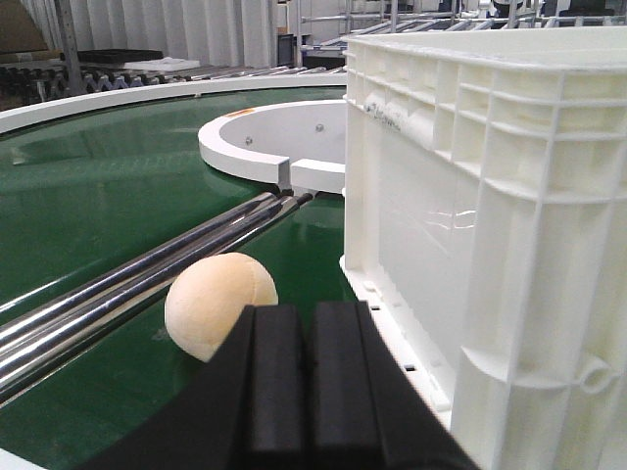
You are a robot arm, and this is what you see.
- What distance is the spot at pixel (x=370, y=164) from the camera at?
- around 41.0 cm
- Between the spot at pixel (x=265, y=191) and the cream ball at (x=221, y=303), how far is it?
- around 39.4 cm
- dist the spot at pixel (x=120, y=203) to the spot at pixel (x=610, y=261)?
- around 61.4 cm
